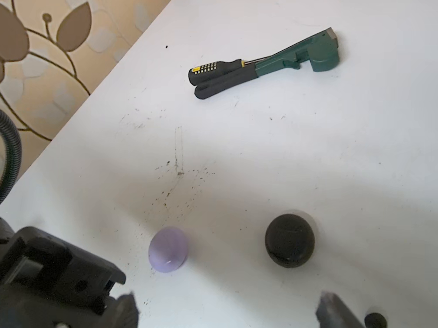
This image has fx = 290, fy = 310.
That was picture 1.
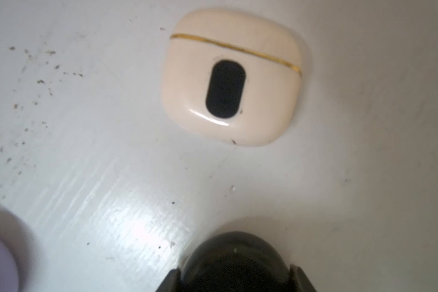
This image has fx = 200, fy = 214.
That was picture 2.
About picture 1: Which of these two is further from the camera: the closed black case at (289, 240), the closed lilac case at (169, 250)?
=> The closed lilac case sits farther back.
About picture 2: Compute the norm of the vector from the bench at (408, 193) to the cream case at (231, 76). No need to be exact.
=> My estimate is 10 centimeters.
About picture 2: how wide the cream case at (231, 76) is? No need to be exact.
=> Something like 5 centimeters.
